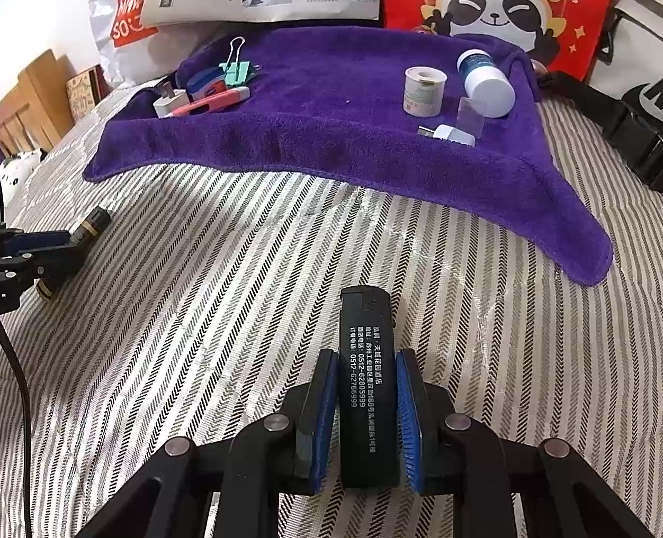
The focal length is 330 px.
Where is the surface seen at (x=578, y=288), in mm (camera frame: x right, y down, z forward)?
(122, 9, 129)

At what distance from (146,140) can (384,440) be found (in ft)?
0.826

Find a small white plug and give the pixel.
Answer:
(452, 134)

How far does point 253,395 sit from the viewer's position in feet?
0.402

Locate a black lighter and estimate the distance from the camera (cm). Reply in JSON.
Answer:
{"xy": [366, 373], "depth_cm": 11.2}

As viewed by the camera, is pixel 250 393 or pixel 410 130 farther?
pixel 410 130

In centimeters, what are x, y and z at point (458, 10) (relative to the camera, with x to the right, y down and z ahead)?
(11.4, -25.4, 22.6)

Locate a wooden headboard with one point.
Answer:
(21, 103)

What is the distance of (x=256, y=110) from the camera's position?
0.784 feet

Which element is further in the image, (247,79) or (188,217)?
(247,79)

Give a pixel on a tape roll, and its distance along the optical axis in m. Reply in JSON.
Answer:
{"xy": [423, 91], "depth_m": 0.195}

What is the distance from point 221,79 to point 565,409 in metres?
0.334

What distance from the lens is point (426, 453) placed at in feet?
0.218

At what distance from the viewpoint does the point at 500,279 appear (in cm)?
13.8

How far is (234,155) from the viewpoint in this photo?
19.0cm

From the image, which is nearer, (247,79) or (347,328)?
(347,328)

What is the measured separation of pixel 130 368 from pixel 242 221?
0.325ft

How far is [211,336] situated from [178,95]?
0.707 feet

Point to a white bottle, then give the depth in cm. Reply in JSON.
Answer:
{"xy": [484, 82], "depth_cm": 18.7}

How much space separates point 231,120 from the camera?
6.84 inches

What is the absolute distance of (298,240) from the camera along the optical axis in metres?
0.164

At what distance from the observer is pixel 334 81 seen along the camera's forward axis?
0.842 ft
